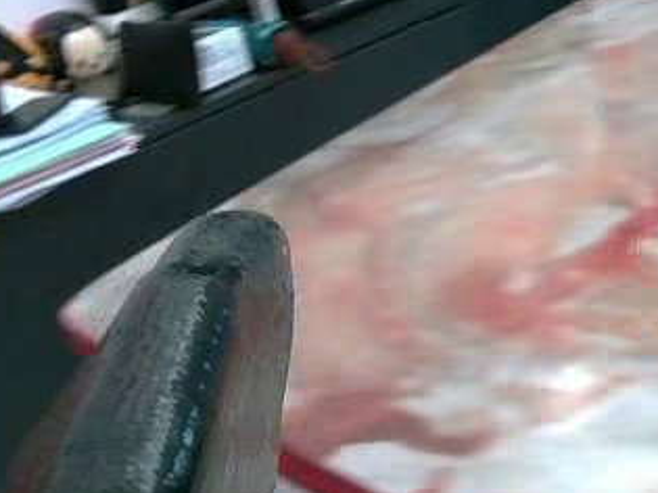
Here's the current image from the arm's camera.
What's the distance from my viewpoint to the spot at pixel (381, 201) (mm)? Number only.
375
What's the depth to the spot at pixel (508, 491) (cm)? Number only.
19.9
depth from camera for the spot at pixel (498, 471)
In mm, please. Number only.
206
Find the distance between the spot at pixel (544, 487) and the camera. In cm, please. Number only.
19.7
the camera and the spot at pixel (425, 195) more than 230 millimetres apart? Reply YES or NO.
YES.
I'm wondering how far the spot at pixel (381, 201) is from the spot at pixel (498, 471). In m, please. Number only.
0.187
